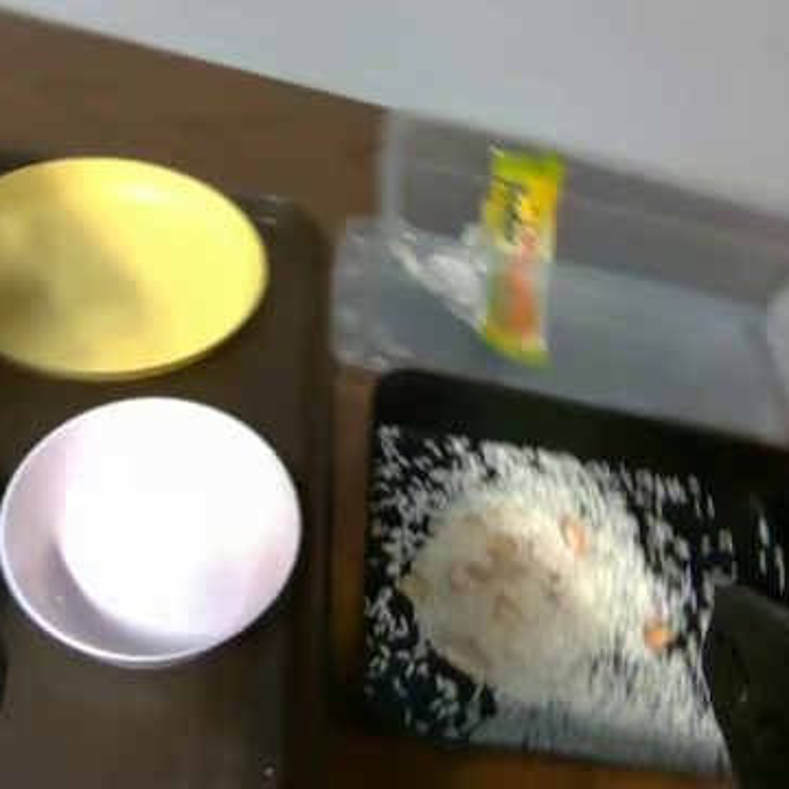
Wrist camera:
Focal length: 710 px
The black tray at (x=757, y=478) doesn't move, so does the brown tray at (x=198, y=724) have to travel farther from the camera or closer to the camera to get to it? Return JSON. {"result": "farther"}
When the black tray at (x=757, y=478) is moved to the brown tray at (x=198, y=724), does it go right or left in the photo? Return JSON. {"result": "left"}
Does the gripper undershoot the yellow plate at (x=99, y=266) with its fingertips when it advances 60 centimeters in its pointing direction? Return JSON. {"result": false}
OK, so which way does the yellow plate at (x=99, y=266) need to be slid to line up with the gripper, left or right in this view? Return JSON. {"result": "right"}
